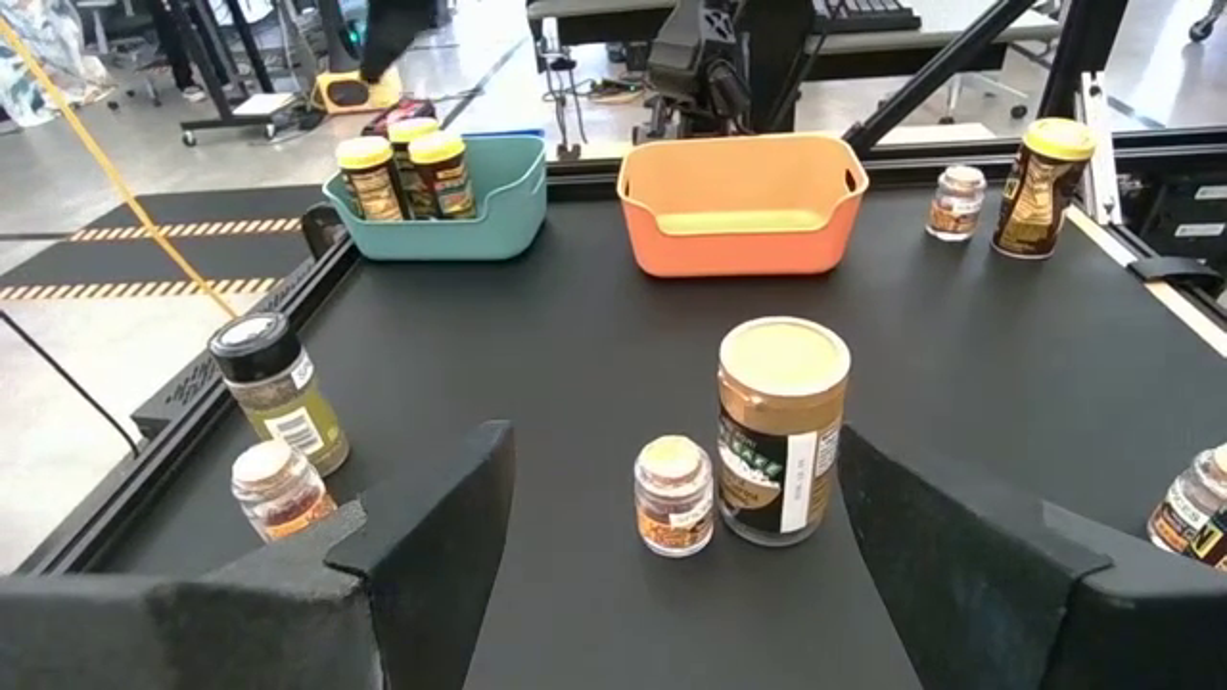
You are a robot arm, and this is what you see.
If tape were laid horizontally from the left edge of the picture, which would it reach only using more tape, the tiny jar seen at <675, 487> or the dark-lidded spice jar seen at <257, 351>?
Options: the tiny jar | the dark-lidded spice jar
the tiny jar
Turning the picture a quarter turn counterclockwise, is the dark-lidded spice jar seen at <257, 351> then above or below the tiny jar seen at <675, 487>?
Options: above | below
below
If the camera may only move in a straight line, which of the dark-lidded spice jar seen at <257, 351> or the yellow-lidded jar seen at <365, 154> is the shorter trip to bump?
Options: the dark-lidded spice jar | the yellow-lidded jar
the dark-lidded spice jar
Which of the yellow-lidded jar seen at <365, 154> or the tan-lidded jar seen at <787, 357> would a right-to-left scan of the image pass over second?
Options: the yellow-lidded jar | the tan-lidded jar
the yellow-lidded jar
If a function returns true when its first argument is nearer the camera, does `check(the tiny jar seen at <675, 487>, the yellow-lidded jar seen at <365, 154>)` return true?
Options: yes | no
yes
